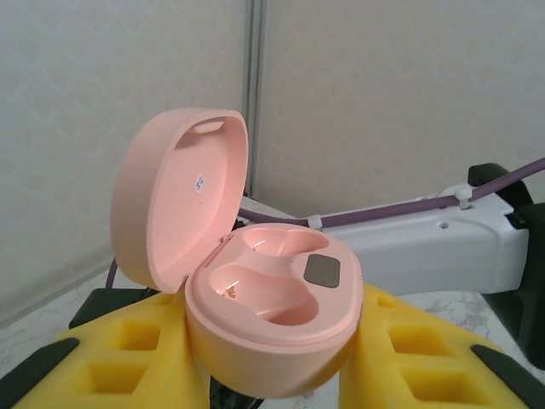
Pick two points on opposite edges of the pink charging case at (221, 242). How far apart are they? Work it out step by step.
Physical size ~ 6.0 cm
Endpoints: (136, 137), (330, 376)
Size in the image = sqrt((330 - 136)**2 + (376 - 137)**2) = 308 px
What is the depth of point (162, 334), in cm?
6.3
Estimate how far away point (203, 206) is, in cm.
9.6
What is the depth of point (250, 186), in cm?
96.2
